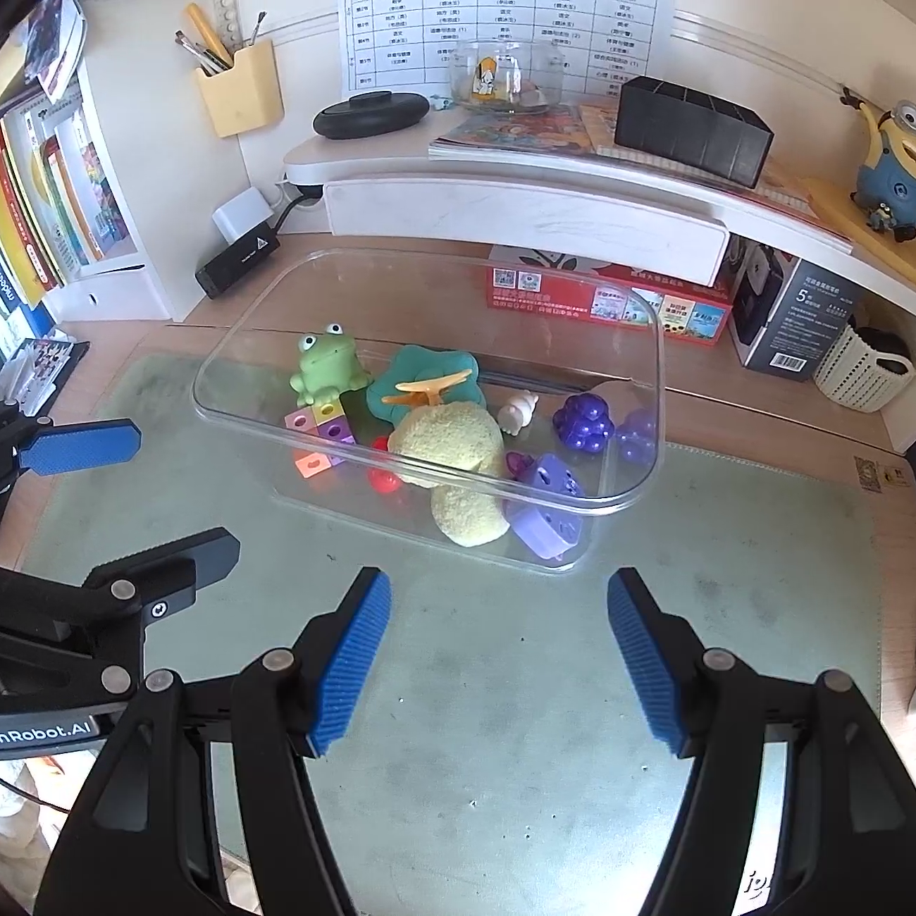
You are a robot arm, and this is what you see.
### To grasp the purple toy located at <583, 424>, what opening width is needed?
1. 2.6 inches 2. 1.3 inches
2

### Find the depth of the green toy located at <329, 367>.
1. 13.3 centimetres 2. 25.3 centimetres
2

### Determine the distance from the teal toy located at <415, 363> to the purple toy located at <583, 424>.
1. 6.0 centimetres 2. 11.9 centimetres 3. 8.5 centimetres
2

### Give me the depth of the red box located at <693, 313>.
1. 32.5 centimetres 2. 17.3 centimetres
1

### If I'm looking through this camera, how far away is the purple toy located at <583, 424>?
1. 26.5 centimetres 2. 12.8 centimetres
1

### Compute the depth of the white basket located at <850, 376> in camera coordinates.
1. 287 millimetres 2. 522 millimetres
1

